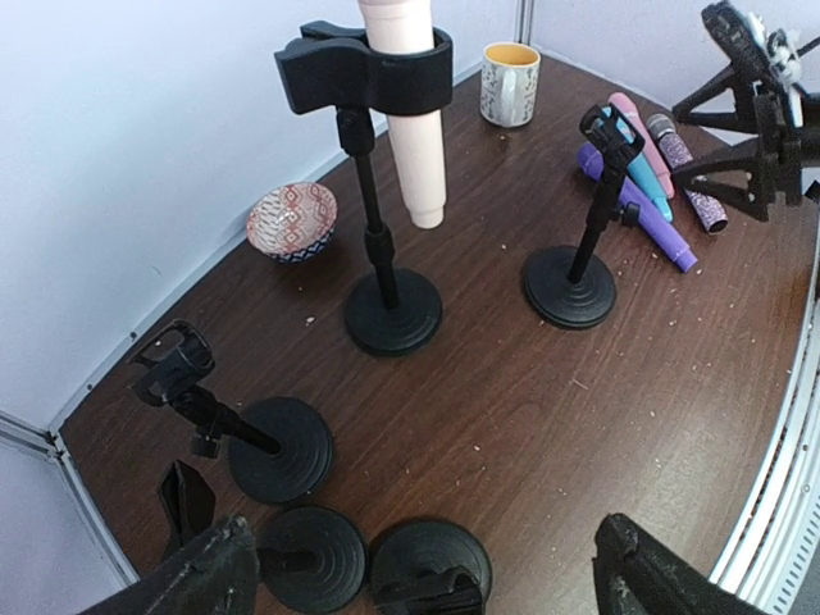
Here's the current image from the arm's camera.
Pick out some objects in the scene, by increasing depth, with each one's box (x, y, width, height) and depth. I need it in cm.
- white plastic tube: [359, 0, 87, 229], 17.8 cm
- black microphone stand: [159, 460, 209, 154], 34.3 cm
- black microphone stand: [131, 320, 203, 184], 40.1 cm
- black microphone stand: [274, 22, 178, 334], 47.1 cm
- black microphone stand: [524, 105, 120, 224], 47.3 cm
- purple microphone: [578, 144, 119, 129], 50.5 cm
- white patterned mug: [480, 42, 61, 86], 54.4 cm
- patterned bowl: [246, 182, 91, 81], 54.9 cm

